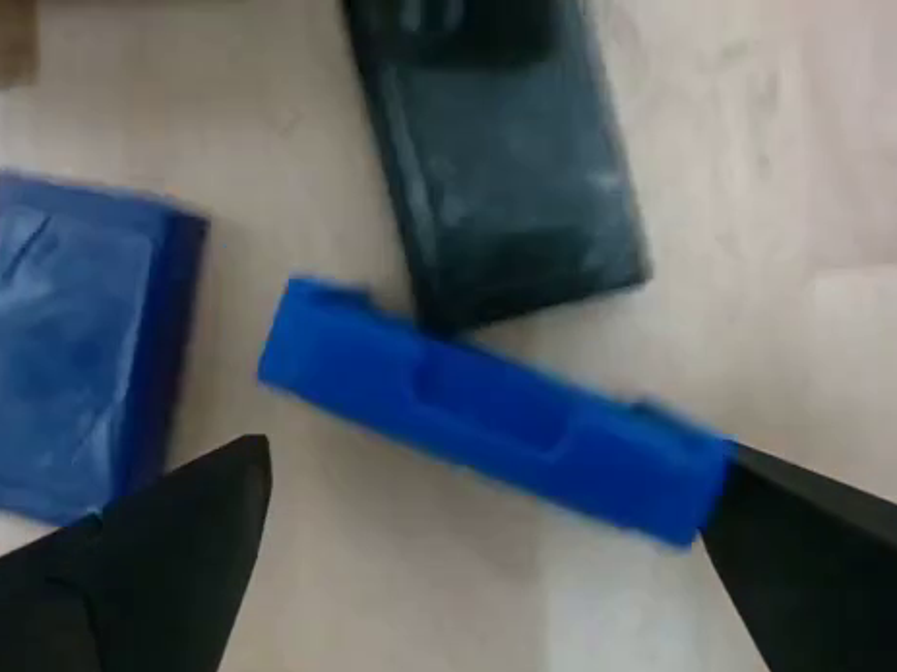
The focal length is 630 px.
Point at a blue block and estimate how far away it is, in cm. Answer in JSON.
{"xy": [613, 458], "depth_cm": 8.3}
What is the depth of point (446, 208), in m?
0.102
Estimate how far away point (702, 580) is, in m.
0.114
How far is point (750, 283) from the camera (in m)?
0.109
